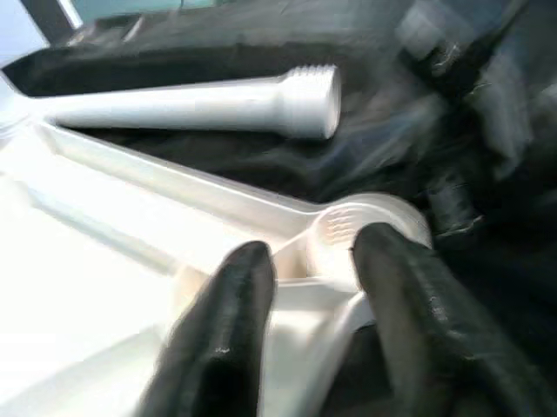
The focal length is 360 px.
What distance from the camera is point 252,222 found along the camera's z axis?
18.7cm

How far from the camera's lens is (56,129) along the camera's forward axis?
282 mm

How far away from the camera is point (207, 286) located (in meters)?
0.075

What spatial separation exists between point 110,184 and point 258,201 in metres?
0.120

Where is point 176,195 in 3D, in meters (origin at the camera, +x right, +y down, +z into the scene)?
(-0.065, -0.007, 0.216)

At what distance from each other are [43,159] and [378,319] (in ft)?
0.975

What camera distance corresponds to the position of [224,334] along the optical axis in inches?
2.42

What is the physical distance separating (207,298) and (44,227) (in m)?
0.228

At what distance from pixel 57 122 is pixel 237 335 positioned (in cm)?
32.7

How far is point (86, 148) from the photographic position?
259 mm

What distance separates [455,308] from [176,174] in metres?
0.182

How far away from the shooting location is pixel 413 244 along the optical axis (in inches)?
3.22

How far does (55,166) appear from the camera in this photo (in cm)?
27.1

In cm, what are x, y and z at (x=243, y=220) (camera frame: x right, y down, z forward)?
(-2.1, 0.7, 19.1)

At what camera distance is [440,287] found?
0.066 meters

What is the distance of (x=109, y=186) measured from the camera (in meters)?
0.239

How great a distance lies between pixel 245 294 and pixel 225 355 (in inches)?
0.58

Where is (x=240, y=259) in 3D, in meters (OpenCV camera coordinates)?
(-0.010, 0.012, 0.084)
